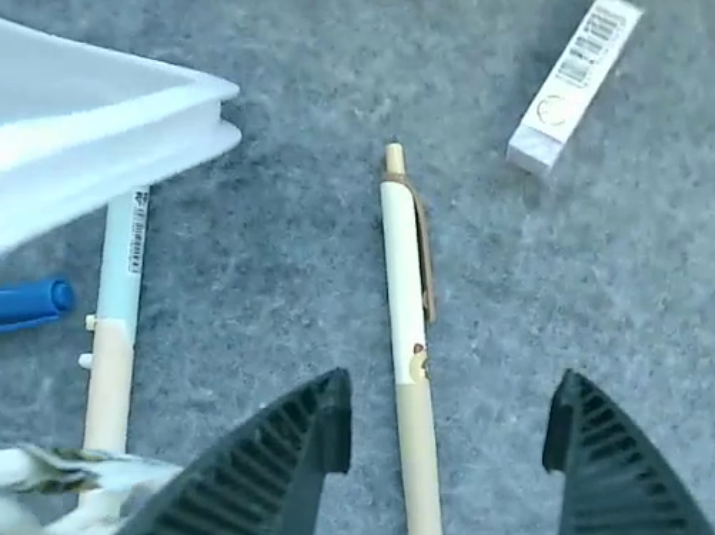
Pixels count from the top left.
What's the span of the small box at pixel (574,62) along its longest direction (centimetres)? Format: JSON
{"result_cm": 6.0}
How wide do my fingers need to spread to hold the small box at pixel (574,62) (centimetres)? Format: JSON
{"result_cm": 1.5}
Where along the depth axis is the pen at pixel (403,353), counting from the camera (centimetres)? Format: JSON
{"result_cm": 19.6}
